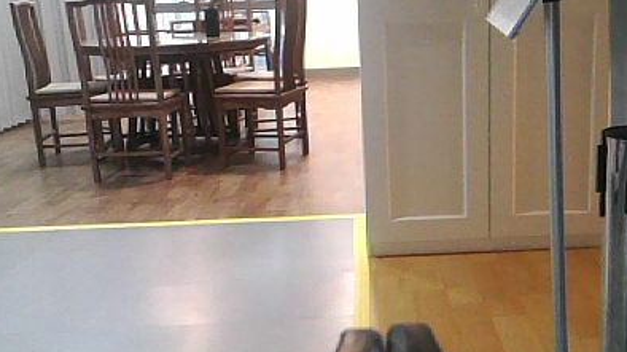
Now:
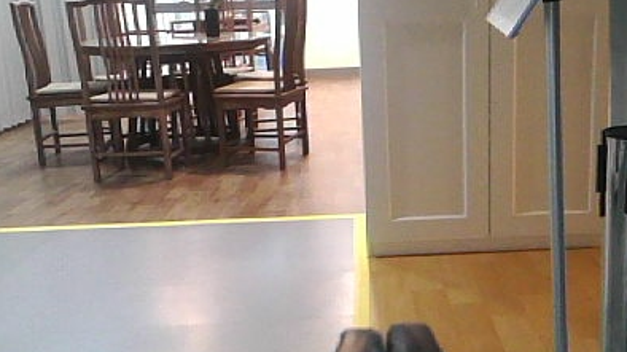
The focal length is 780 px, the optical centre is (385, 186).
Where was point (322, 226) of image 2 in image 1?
[322, 226]
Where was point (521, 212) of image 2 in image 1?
[521, 212]
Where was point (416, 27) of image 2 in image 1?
[416, 27]
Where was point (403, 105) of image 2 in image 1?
[403, 105]
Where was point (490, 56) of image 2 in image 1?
[490, 56]
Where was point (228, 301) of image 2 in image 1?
[228, 301]
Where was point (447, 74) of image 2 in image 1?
[447, 74]
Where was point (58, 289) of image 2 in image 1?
[57, 288]
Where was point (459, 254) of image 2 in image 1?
[458, 254]
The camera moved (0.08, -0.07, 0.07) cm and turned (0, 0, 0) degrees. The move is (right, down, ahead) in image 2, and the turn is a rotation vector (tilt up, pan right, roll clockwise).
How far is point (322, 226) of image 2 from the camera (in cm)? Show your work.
Match in image 1: (322, 226)
Lens distortion: small
Without the rotation = (322, 226) rotated by (0, 0, 0) degrees = (322, 226)
Parallax in x = 322 - 322 = 0 px, too small to triangulate
Depth by eye: about 347.5 cm
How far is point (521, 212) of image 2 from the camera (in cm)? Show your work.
Match in image 1: (521, 212)
Lens distortion: small
Without the rotation = (521, 212) rotated by (0, 0, 0) degrees = (521, 212)
Parallax in x = 521 - 521 = 0 px, too small to triangulate
Depth by eye: about 300.6 cm
